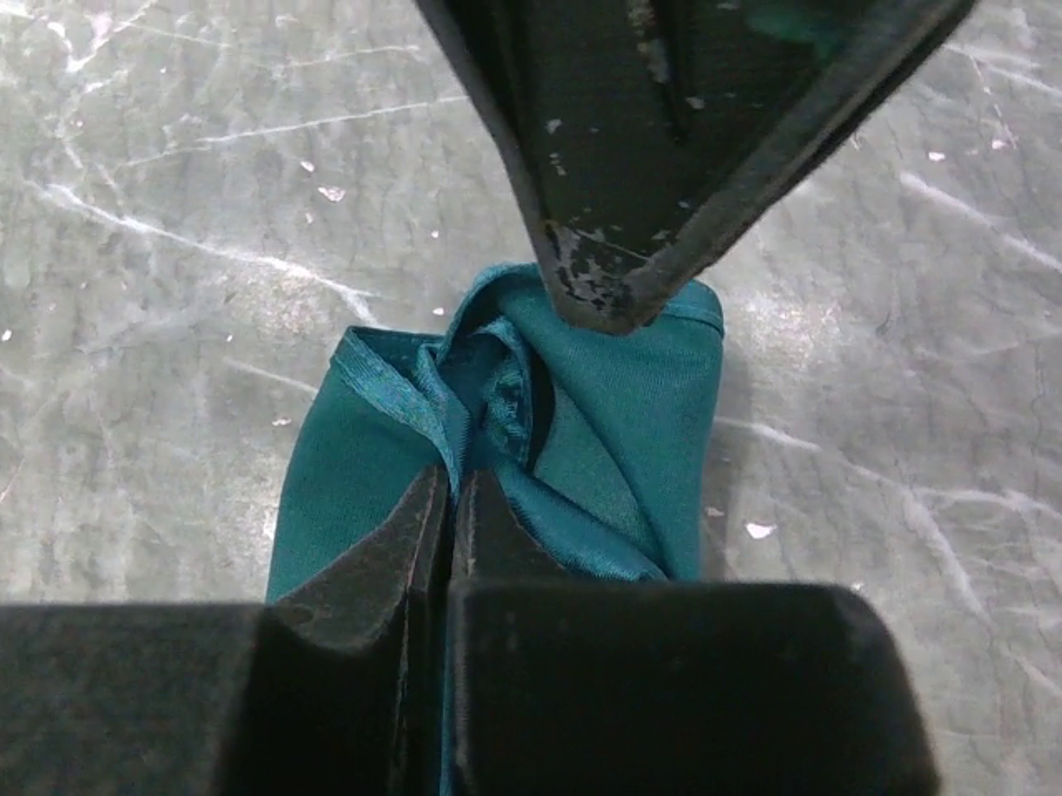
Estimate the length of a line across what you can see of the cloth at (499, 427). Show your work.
Physical span: about 9.0 cm
Endpoints: (300, 437), (712, 417)
Apparent span = sqrt((712 - 300)^2 + (437 - 417)^2) = 412 px
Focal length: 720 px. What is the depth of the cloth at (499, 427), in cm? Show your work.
Depth = focal length * physical span / apparent span = 720 * 9.0 / 412 = 15.7 cm
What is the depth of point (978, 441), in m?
0.166
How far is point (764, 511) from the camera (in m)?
0.167
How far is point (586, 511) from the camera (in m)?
0.146
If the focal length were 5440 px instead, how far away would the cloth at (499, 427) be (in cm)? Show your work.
Depth = focal length * physical span / apparent span = 5440 * 9.0 / 412 = 118.8 cm
